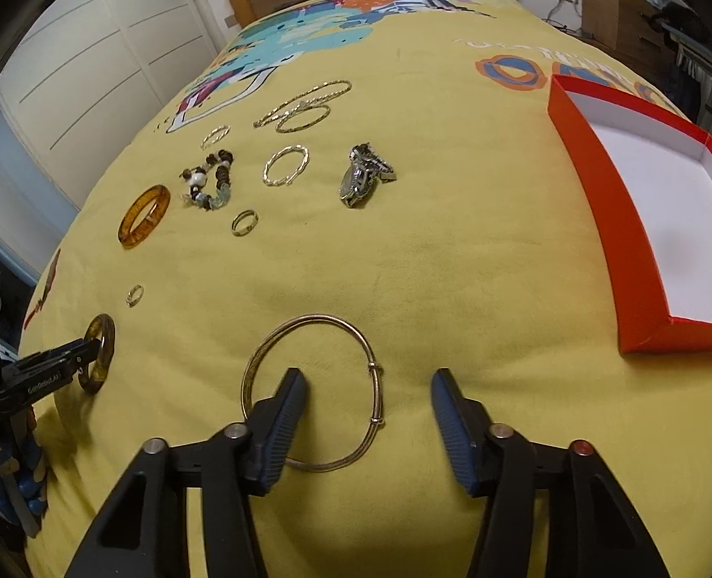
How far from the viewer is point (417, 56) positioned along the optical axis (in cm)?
26.8

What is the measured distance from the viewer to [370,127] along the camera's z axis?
0.633ft

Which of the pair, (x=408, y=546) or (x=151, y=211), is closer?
(x=408, y=546)

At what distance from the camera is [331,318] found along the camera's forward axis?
12.6 centimetres

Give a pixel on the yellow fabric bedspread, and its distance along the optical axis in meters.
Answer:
[409, 271], 0.128 meters

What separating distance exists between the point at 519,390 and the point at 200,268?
18.8 cm

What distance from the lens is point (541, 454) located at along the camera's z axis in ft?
0.21

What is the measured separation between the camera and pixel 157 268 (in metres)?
0.19

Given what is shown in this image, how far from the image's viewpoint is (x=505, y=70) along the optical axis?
0.708ft

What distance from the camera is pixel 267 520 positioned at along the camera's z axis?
89 mm

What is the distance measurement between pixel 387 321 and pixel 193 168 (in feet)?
0.85

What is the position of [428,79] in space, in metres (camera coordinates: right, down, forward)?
(0.068, -0.204, 0.221)

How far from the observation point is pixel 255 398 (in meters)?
0.12

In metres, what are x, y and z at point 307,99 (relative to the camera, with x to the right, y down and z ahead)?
(-0.052, -0.196, 0.251)

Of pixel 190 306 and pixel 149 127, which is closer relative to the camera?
pixel 190 306

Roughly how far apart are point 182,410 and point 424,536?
5.08 inches

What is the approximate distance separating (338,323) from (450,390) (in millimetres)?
56

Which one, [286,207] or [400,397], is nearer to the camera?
[400,397]
